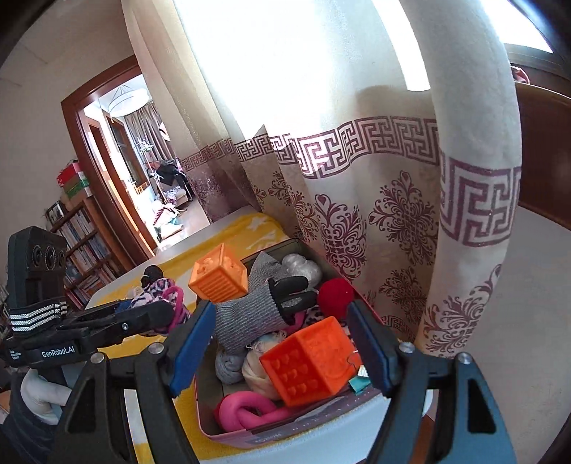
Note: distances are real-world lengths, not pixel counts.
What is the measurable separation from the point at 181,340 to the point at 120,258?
76.38 inches

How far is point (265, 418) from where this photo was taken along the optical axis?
127 mm

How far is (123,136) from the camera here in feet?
11.234

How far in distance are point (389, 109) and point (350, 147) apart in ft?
0.230

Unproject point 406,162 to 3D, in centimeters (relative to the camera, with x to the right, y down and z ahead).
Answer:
(14.3, -8.4, 22.7)

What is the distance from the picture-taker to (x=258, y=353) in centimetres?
18.5

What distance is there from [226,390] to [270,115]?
372 millimetres

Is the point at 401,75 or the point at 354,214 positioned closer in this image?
the point at 401,75

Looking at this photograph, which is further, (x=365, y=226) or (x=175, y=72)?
(x=175, y=72)

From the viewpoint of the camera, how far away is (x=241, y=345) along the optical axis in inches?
7.66

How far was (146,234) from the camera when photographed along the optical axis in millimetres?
2655

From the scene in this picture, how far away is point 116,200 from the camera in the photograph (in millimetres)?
1522

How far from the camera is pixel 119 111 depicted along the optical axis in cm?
205.7

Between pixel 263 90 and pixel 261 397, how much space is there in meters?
0.371

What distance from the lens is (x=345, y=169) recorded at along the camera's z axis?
240mm

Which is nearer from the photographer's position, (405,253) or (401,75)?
(401,75)

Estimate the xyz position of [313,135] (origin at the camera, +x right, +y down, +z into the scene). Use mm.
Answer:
(29, -100, 215)

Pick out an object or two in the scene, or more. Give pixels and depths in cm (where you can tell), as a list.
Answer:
- knotted pink foam tube (249, 410): 14.1 cm
- grey glove (249, 309): 19.8 cm
- orange-red cube (311, 363): 12.9 cm
- plush hair tie (159, 287)
- tin (206, 414): 13.9 cm
- red ball (336, 293): 19.8 cm
